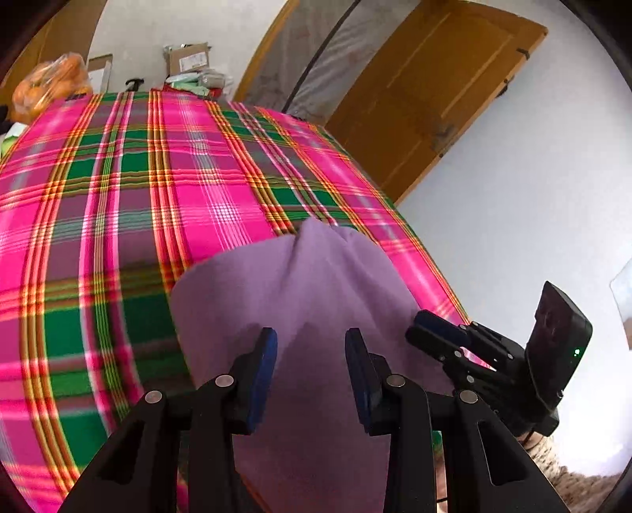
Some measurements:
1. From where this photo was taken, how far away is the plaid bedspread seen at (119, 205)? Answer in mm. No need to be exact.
That's 177 millimeters.
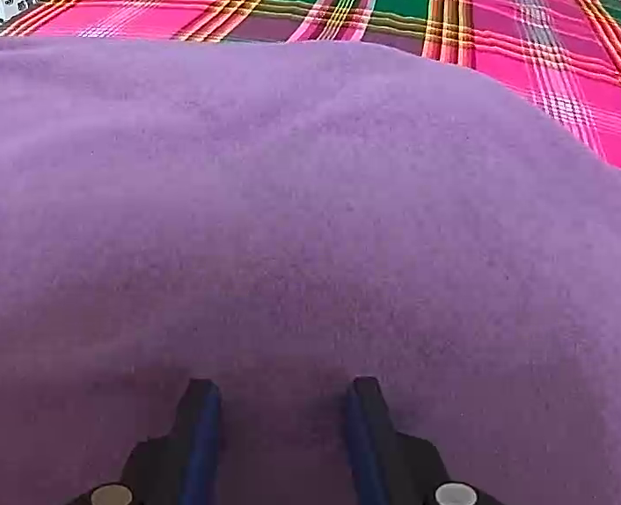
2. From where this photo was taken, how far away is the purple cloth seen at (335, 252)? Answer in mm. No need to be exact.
That's 149 millimeters.
